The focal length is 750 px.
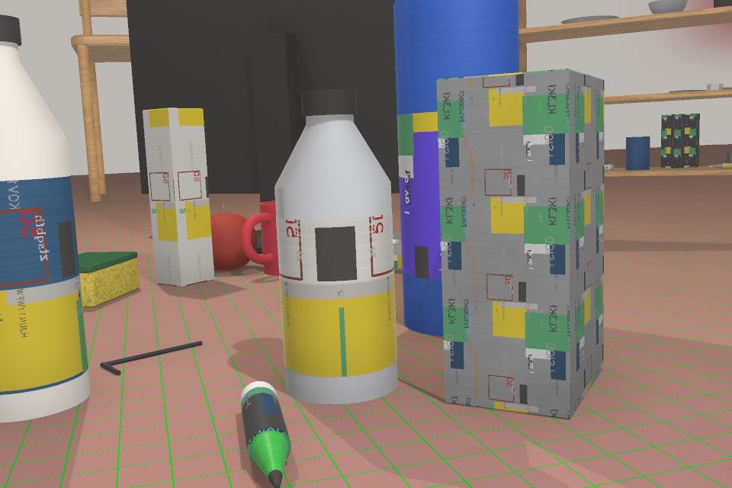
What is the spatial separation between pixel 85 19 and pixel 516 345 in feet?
7.838

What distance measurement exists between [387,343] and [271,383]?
0.256 feet

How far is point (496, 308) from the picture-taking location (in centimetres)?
37.1

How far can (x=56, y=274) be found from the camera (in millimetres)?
397

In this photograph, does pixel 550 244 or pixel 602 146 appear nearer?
pixel 550 244

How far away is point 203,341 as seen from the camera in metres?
0.538

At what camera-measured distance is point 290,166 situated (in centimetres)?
39.7

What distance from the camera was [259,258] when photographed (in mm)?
779

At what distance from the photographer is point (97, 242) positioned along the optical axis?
115.0 cm

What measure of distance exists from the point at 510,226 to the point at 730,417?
0.454 ft

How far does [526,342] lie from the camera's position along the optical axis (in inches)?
14.43

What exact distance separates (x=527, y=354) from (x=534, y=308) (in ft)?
0.077

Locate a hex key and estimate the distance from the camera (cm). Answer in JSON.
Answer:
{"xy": [145, 355], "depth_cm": 49.9}

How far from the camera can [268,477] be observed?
29.1 cm

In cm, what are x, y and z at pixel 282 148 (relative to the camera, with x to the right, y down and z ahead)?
(-11.0, -12.6, 98.6)

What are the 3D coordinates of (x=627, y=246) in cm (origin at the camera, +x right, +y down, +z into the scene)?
(31.4, 0.3, 89.9)

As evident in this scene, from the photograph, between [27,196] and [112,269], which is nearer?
[27,196]

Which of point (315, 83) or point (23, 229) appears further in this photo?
point (315, 83)
